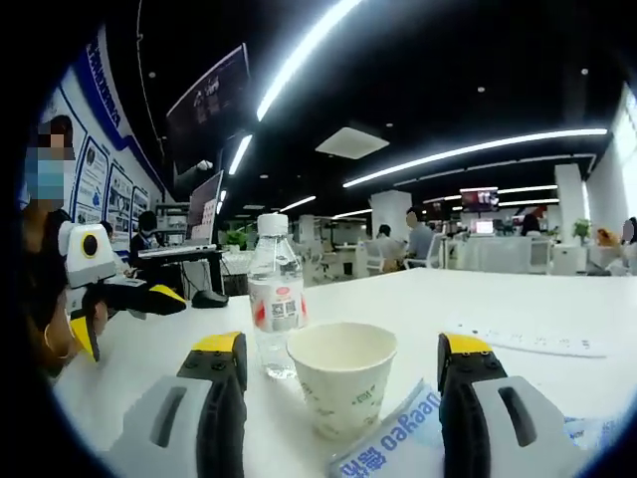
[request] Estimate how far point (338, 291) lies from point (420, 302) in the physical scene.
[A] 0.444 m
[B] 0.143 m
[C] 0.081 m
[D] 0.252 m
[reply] [D] 0.252 m
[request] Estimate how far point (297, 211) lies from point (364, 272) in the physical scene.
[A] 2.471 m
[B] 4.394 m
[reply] [A] 2.471 m
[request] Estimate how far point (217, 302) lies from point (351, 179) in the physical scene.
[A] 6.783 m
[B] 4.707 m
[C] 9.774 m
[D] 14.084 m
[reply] [B] 4.707 m
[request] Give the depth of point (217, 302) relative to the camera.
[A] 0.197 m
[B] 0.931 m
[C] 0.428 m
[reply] [C] 0.428 m
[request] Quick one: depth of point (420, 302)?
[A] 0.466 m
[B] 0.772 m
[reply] [A] 0.466 m
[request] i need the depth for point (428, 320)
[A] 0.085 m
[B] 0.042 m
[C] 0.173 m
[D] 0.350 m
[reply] [D] 0.350 m
